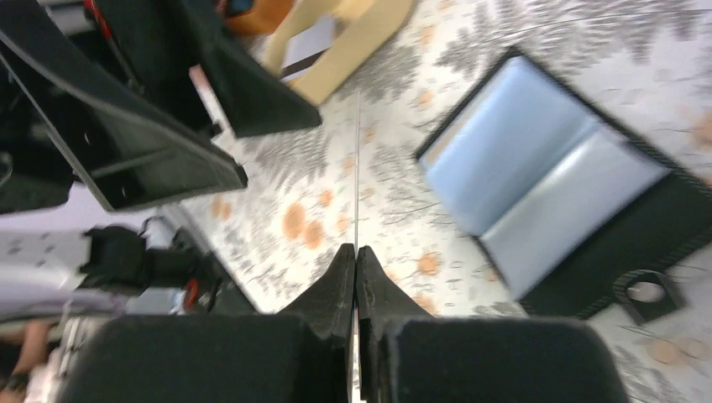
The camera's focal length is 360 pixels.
Question: Roughly how far is the surface at 33,91 from the surface at 580,315 in the actual scene?
(1) 10.9 in (2) 19.2 in (3) 33.8 in
Answer: 1

Question: Roughly how far is the surface at 437,145 from the surface at 91,321 in the actual scene?
(1) 47.6 in (2) 32.4 in (3) 15.1 in (4) 22.1 in
Answer: 1

Question: Roughly how far is the surface at 328,295 from the surface at 149,41 in the actual scene?
(1) 26.1 in (2) 48.9 in (3) 13.9 in (4) 7.4 in
Answer: 4

Question: Which is further into the scene, the surface at 328,295 or the surface at 33,91?
(1) the surface at 328,295 (2) the surface at 33,91
Answer: 2

